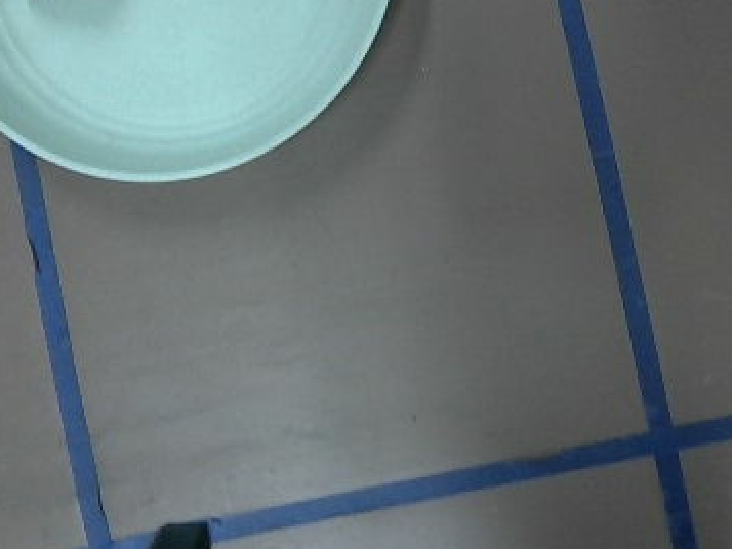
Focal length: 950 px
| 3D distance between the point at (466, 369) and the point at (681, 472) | 99mm |
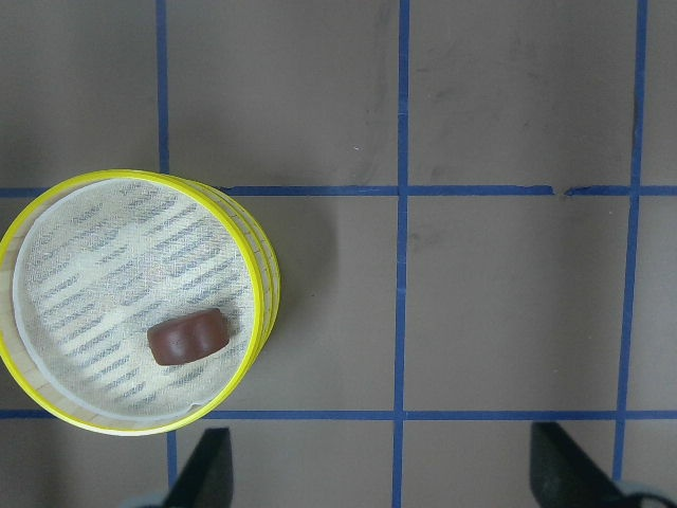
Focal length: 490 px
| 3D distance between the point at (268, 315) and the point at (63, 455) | 313mm |
